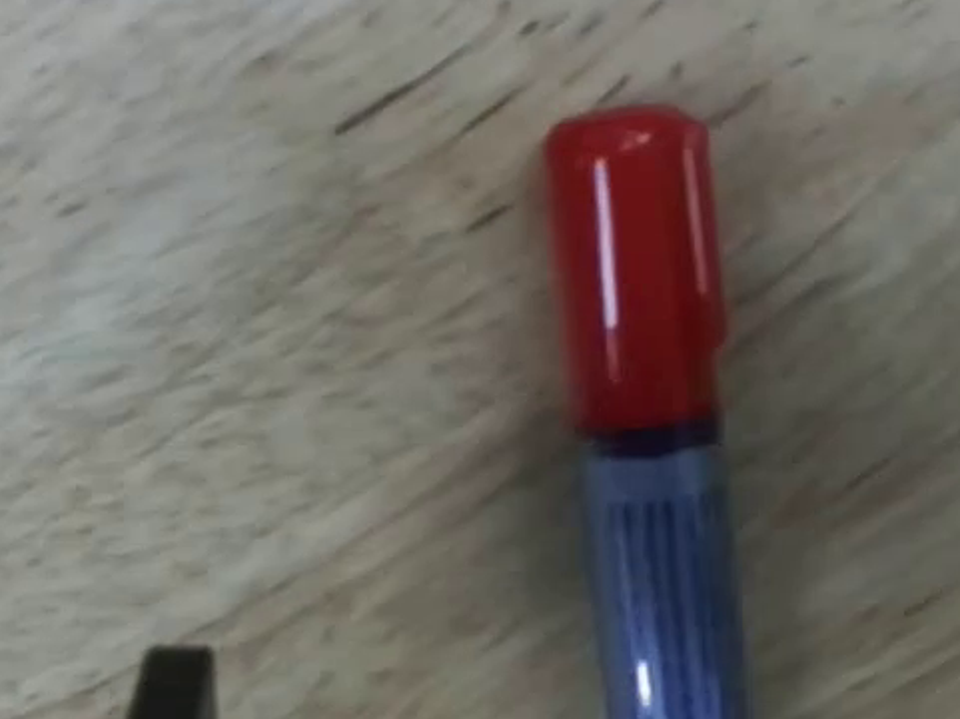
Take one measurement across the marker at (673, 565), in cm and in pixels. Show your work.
Real span: about 1.7 cm
Edge pixels: (593, 574), (733, 559)
Span in pixels = sqrt((733 - 593)^2 + (574 - 559)^2) = 141 px
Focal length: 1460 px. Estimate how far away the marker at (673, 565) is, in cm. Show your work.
Distance from the camera = focal length * real span / span in pixels = 1460 * 1.7 / 141 = 17.6 cm
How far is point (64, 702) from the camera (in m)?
0.20
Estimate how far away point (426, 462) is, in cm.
19.2
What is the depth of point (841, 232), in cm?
18.1
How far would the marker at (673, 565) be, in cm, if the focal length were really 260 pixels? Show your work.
Distance from the camera = focal length * real span / span in pixels = 260 * 1.7 / 141 = 3.1 cm
